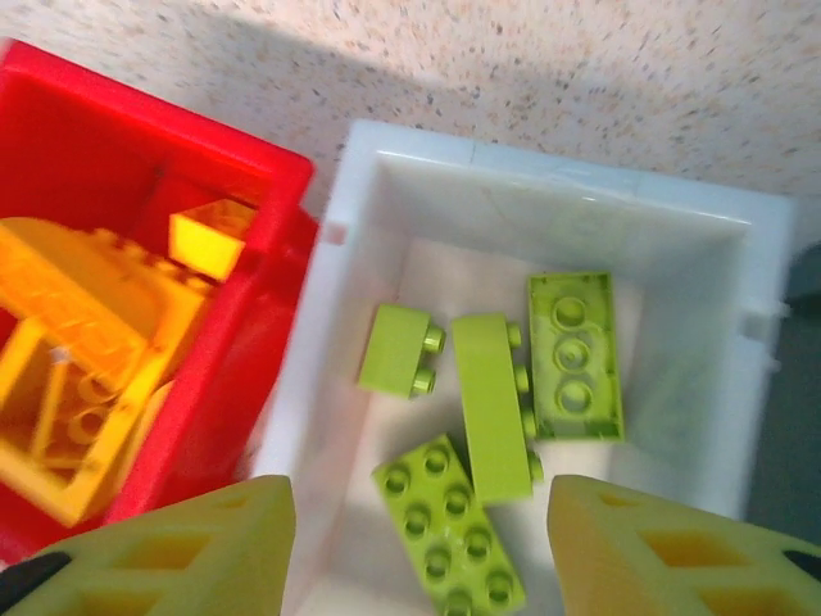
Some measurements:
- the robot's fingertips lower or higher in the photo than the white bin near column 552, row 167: Lower.
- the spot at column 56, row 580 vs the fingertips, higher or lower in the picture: Lower.
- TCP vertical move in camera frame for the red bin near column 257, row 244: Up.
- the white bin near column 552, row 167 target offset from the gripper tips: Right by 36 millimetres, up by 47 millimetres, forward by 72 millimetres.
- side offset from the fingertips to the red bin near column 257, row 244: Left by 46 millimetres.
